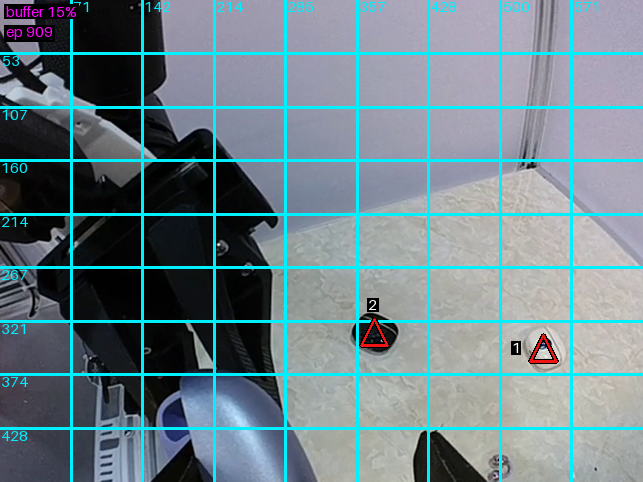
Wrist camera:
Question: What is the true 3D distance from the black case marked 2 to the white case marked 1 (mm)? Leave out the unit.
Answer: 208

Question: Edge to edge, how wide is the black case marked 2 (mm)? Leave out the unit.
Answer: 53

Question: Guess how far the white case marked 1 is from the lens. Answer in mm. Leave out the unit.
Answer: 404

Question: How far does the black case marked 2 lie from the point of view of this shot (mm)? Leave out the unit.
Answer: 466

